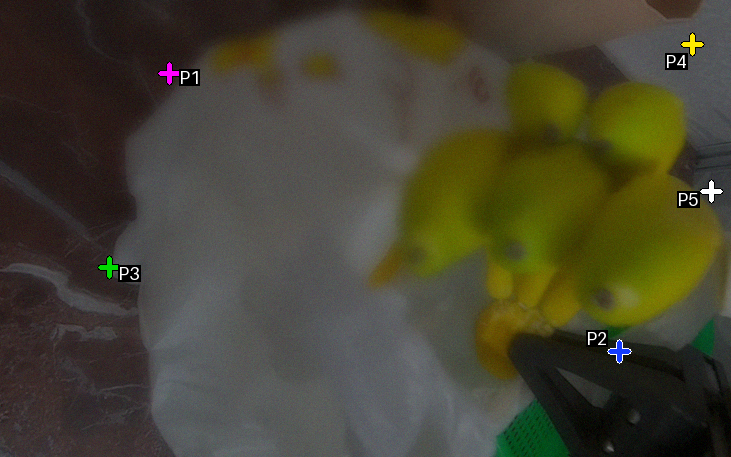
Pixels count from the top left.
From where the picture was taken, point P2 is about 25.8 cm away.
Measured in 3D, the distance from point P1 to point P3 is 13.2 cm.
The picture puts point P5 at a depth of 87.1 cm.
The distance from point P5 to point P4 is 30.1 cm.
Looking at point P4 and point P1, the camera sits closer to point P1.
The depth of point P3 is 32.7 cm.
